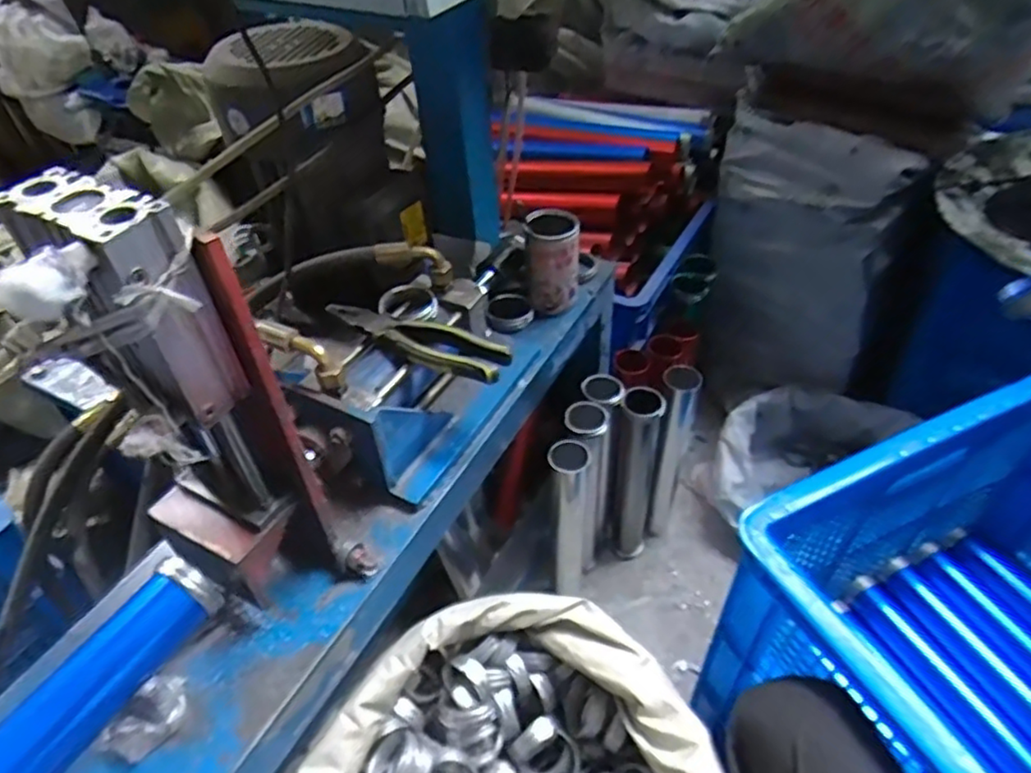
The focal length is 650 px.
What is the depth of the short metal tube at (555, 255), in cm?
79.2
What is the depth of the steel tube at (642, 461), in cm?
101.5
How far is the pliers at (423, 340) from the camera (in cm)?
63.4
